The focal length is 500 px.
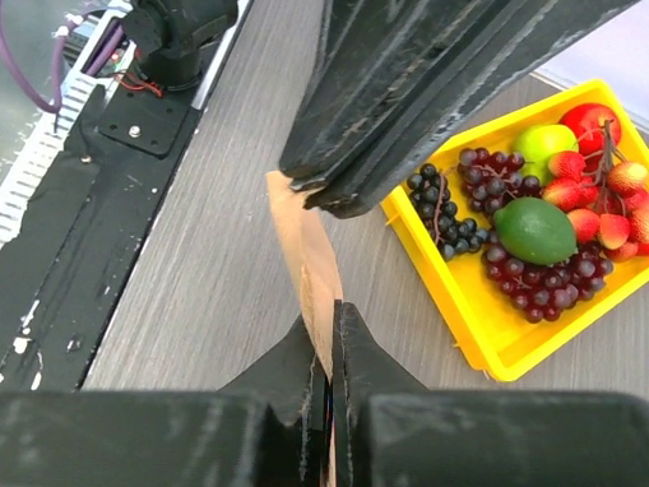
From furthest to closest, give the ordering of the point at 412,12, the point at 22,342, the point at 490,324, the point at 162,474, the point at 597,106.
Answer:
the point at 597,106 → the point at 490,324 → the point at 22,342 → the point at 412,12 → the point at 162,474

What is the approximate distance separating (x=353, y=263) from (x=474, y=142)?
0.195 m

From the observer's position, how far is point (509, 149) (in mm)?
610

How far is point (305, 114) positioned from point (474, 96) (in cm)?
3.6

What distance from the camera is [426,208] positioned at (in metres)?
0.514

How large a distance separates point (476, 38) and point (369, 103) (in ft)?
0.078

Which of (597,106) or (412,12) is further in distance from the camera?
(597,106)

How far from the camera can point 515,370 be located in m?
0.472

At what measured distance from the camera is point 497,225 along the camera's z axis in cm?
52.4

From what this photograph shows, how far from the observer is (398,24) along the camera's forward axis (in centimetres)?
9.4

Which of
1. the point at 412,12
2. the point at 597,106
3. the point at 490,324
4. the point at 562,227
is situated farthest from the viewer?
the point at 597,106

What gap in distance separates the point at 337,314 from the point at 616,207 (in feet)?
1.776

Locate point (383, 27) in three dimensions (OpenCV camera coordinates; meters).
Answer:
(0.012, -0.043, 0.100)

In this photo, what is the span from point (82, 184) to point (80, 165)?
1.9cm

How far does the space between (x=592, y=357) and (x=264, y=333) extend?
0.391m

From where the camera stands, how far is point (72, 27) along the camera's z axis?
51.2cm

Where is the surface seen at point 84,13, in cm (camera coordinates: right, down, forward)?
(-24.8, -23.8, 52.4)

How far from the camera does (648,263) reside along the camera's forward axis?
1.916 ft

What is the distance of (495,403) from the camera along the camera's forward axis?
0.033 m

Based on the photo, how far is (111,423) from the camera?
0.033m

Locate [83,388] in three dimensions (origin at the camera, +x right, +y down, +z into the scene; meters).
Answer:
(-0.202, 0.121, 0.420)

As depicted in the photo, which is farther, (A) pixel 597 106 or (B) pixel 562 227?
(A) pixel 597 106

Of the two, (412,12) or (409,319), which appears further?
(409,319)
